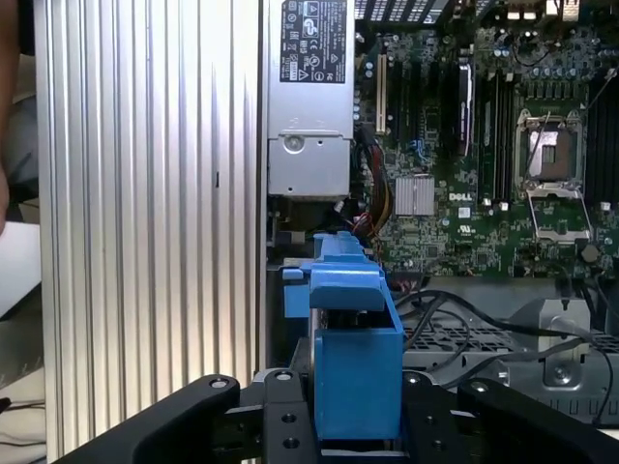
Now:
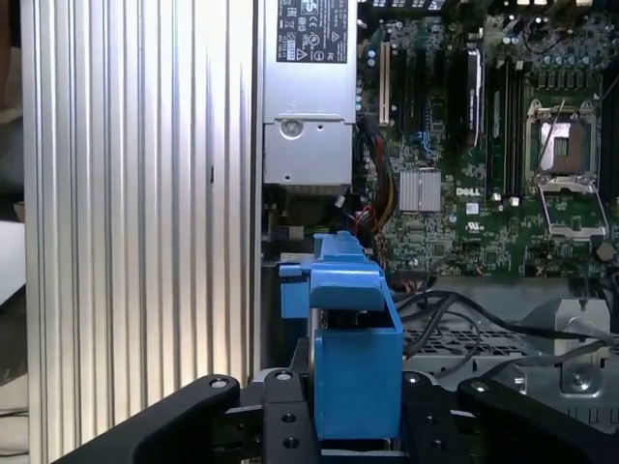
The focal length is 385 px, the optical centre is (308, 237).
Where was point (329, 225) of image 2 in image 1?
[328, 229]
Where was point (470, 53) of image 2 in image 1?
[461, 68]
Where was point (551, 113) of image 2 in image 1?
[540, 122]
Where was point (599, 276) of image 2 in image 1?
[583, 277]
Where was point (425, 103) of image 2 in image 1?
[419, 113]
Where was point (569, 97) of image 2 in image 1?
[556, 106]
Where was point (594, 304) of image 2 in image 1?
[575, 303]
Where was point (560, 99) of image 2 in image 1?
[548, 108]
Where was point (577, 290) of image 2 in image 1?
[564, 290]
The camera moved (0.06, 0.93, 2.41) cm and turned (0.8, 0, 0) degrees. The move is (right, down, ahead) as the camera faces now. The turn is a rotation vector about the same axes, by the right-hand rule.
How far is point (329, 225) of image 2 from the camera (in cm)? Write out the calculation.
Same point in image 1: (328, 229)
Lens distortion: small
Without the rotation = (328, 229) rotated by (-0.8, 0, 0) degrees = (328, 234)
Shift in y = 234 - 225 = 9 px, too small to triangulate
Depth by eye ≈ 40.4 cm
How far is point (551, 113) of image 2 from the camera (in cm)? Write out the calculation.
Same point in image 1: (540, 122)
Lens distortion: small
Without the rotation = (540, 122) rotated by (-0.8, 0, 0) degrees = (539, 128)
Shift in y = 128 - 113 = 15 px
Pixels from centre = 128 - 237 = -109 px
Depth = (focal length · move down - pixels from centre · move ahead) / shift = (385 · 0.93 - (-109) · 2.41) / 15 = (358.05 - (-262.69)) / 15 = 620.74 / 15 = 41.4 cm
